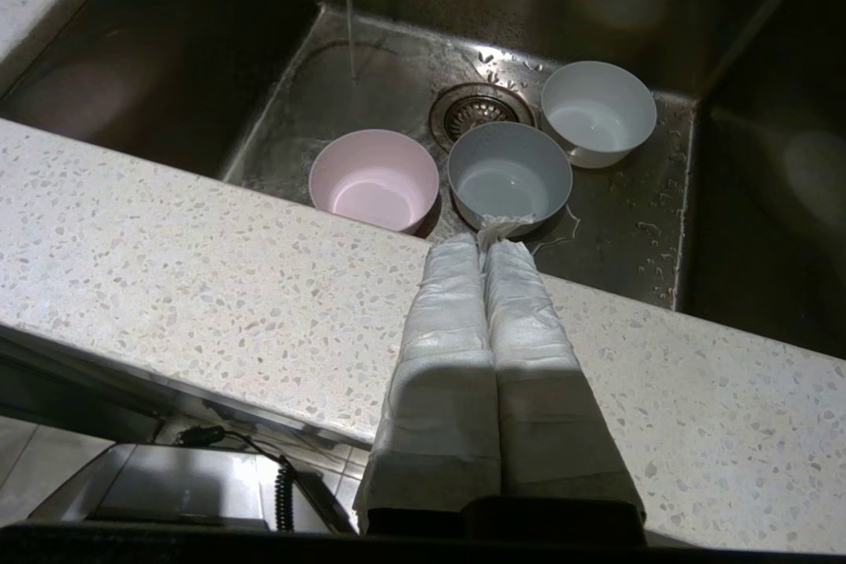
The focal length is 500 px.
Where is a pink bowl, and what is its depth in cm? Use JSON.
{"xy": [373, 175], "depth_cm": 51.8}
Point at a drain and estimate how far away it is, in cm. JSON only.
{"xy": [474, 104], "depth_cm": 57.1}
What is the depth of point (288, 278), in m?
0.244
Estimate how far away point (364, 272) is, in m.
0.247
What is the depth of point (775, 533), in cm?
20.2
